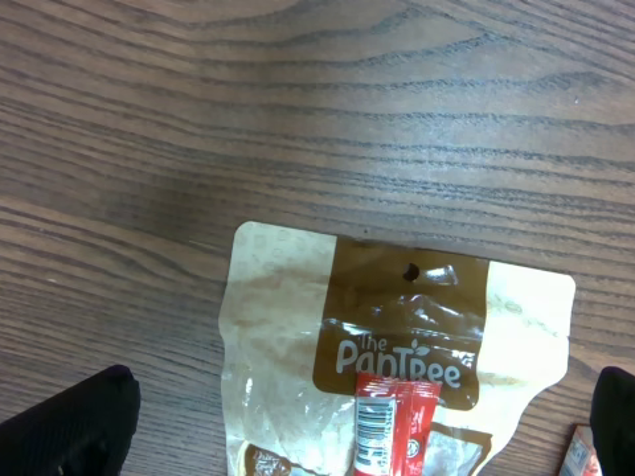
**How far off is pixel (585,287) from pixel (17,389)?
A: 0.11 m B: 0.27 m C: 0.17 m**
B

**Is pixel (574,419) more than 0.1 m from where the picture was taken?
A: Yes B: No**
A

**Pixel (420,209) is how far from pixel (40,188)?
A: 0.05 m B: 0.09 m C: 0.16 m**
C

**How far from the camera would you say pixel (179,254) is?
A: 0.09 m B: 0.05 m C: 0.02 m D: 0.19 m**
D

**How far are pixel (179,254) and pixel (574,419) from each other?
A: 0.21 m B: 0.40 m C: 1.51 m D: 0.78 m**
A

